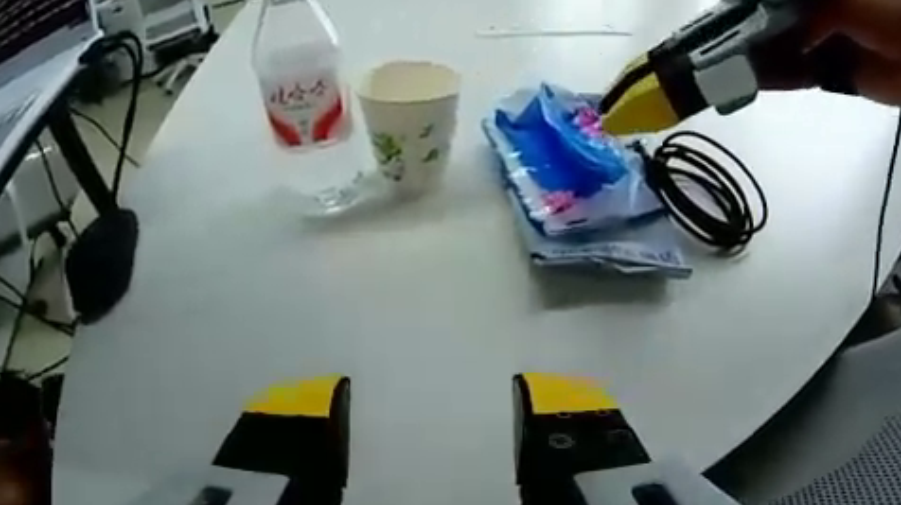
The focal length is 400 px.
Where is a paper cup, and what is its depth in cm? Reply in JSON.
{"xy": [402, 116], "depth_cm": 24.2}
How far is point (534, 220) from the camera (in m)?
0.247
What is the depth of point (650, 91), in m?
0.185
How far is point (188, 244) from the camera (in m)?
0.259
